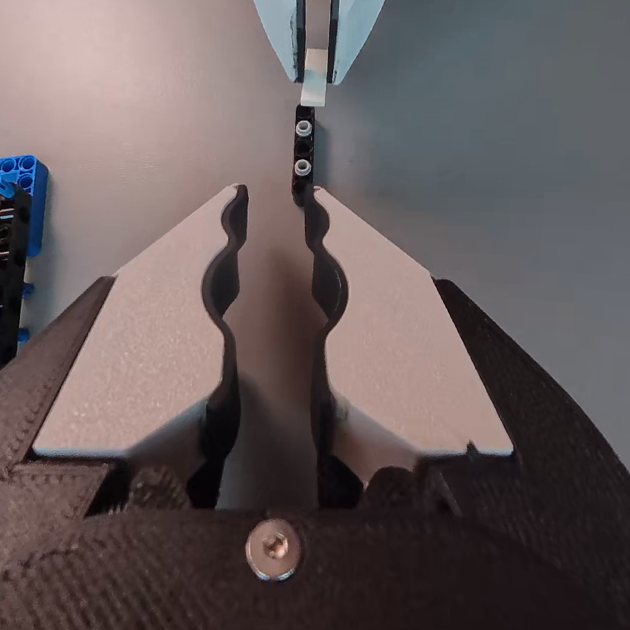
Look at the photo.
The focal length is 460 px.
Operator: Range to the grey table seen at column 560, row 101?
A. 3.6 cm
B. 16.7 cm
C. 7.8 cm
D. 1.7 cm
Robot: B. 16.7 cm
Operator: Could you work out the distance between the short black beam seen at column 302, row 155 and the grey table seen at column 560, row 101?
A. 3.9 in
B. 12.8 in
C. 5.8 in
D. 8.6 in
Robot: A. 3.9 in
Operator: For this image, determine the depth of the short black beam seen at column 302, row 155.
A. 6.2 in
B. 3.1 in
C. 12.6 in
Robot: A. 6.2 in
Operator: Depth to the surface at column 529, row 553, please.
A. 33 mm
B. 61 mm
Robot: B. 61 mm
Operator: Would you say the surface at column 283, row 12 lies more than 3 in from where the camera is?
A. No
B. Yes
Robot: B. Yes
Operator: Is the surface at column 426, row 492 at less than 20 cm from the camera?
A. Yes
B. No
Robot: A. Yes
